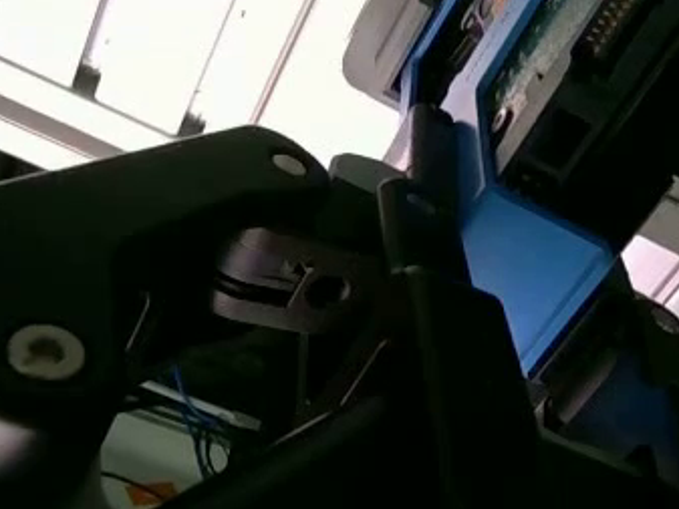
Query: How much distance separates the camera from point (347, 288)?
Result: Roughly 11.2 centimeters
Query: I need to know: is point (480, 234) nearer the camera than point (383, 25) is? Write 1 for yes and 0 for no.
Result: 1
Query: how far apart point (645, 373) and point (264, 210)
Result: Roughly 5.6 centimeters
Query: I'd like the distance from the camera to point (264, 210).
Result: Roughly 10.6 centimeters
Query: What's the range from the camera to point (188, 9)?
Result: Roughly 28.0 centimeters
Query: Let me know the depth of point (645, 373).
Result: Roughly 10.5 centimeters
